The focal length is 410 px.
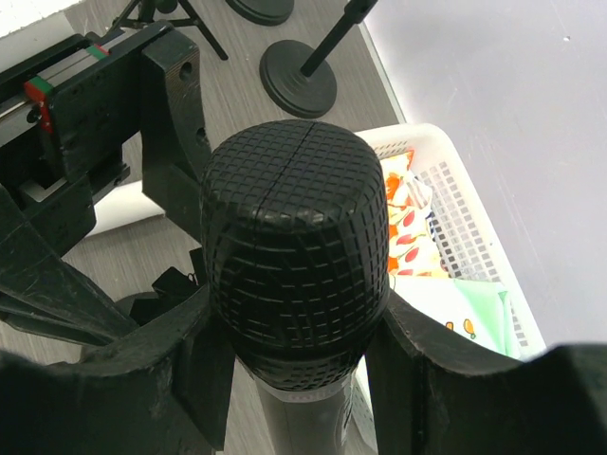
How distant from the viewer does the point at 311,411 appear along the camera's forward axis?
12.5cm

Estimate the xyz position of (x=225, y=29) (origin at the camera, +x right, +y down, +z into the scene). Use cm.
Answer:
(-9.8, -24.9, 51.7)

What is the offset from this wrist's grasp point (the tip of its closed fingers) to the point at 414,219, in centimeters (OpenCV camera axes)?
(13.8, -3.0, 35.4)

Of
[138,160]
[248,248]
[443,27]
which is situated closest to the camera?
[248,248]

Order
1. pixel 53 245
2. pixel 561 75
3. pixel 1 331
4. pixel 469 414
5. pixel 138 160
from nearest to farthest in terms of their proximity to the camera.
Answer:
pixel 469 414 < pixel 53 245 < pixel 1 331 < pixel 138 160 < pixel 561 75

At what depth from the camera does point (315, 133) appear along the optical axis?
0.093 metres

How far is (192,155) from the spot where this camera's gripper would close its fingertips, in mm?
78

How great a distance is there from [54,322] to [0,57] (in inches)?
4.32

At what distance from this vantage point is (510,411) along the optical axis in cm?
4.6

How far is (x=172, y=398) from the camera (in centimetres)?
7.3

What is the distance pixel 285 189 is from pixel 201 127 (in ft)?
0.393

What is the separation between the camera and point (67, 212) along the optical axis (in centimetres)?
17.9

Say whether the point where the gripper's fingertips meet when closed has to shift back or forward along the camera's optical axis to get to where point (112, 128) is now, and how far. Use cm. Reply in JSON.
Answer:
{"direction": "forward", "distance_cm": 1.8}

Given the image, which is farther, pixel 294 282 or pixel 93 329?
pixel 93 329

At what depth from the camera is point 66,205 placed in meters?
0.174

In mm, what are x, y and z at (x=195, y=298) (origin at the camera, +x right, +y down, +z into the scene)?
(-30, 20, 115)

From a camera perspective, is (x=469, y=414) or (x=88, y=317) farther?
(x=88, y=317)

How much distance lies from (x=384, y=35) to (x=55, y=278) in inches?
25.71

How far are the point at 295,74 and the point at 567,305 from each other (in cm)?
46.7

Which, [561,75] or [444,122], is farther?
[444,122]

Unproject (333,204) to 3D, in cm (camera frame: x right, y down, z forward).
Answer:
(0.6, -0.4, 7.7)

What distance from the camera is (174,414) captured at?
7.4 centimetres

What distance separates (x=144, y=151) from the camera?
19.5cm

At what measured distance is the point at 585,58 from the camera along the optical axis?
0.456 m

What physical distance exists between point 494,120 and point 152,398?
1.939 feet

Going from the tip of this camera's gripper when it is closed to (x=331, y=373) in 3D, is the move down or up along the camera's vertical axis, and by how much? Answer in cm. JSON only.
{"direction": "down", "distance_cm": 1.7}

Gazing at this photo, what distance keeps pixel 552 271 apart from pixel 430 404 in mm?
564
